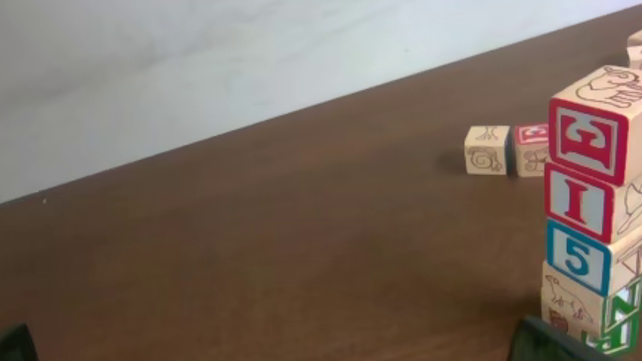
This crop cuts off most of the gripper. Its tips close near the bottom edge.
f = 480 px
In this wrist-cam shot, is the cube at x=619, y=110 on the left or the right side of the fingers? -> right
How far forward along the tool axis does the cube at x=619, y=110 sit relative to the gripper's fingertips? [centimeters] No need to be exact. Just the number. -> 8
